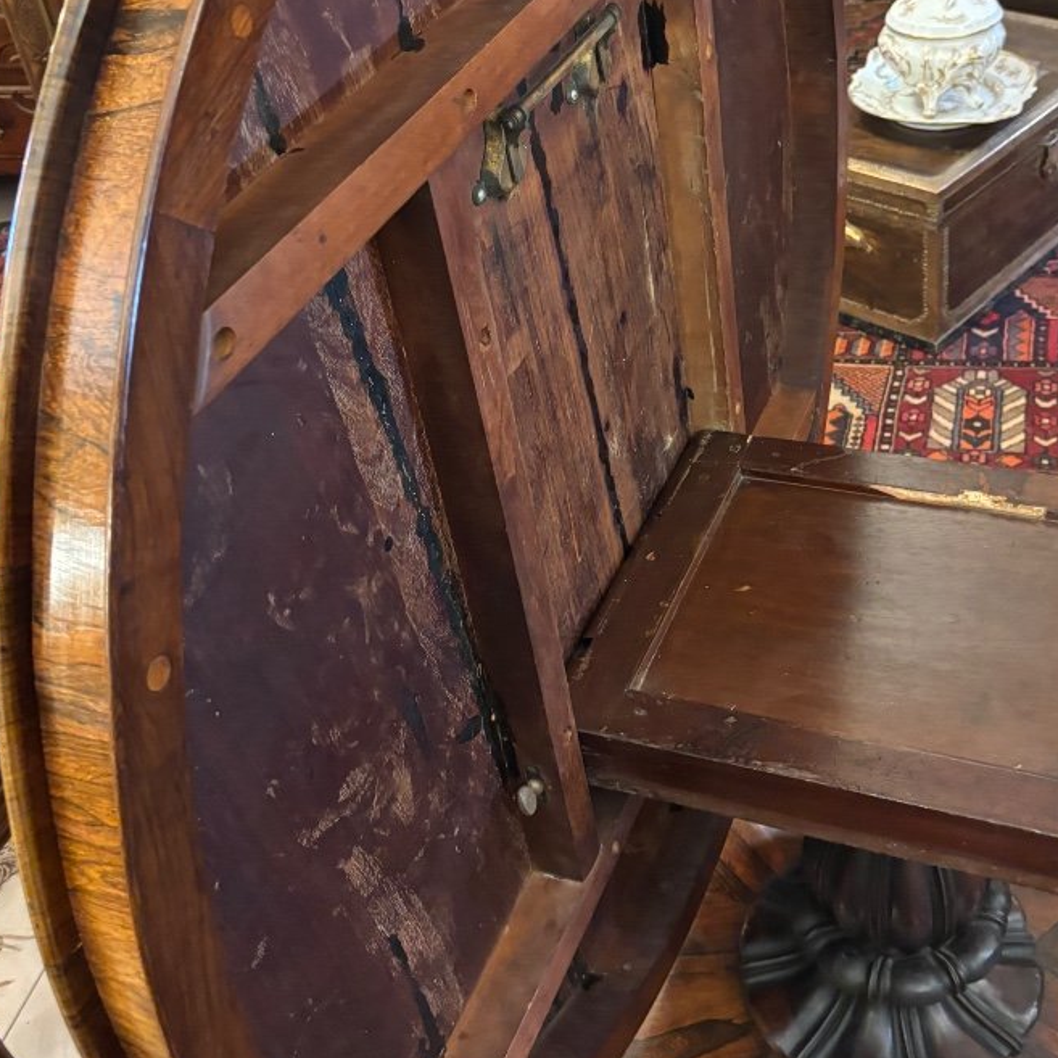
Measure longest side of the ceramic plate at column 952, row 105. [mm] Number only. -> 321
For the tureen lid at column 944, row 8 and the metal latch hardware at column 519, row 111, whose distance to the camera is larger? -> tureen lid
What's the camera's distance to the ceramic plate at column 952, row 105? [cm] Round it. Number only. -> 336
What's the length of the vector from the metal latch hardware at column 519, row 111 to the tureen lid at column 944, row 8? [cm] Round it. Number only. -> 185
